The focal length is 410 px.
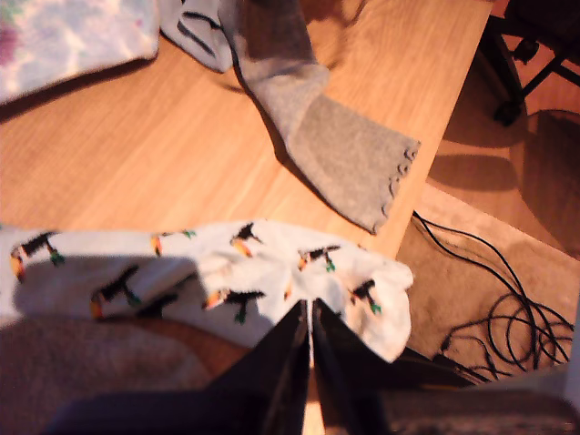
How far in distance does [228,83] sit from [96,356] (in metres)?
0.19

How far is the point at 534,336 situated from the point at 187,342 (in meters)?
1.19

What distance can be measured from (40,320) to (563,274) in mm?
1411

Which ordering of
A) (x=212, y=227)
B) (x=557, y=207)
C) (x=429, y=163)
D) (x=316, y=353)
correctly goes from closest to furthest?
(x=316, y=353) → (x=212, y=227) → (x=429, y=163) → (x=557, y=207)

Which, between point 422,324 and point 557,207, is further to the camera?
point 557,207

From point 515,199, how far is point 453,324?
0.50 metres

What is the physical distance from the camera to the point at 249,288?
0.736 ft

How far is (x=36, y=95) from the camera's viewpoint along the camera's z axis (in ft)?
0.85

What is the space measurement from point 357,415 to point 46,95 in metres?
0.27

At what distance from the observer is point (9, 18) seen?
23.4 cm

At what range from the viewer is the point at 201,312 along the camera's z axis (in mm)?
218

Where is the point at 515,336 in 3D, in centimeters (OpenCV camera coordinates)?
(61.6, 32.4, 111.7)

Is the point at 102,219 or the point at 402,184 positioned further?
the point at 402,184

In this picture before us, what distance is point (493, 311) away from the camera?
1133 mm

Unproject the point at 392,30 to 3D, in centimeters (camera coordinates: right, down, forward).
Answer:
(8.8, -16.0, 35.4)

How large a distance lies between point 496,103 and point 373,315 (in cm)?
151.5

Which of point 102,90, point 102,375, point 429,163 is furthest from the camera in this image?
point 429,163

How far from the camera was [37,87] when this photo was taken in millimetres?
235

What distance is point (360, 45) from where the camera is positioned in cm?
33.9

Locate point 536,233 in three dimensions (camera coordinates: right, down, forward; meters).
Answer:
(0.770, 0.050, 1.281)

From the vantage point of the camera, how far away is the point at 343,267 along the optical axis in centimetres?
23.6

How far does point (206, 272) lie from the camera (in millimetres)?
222

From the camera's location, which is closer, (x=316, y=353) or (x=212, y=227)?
(x=316, y=353)
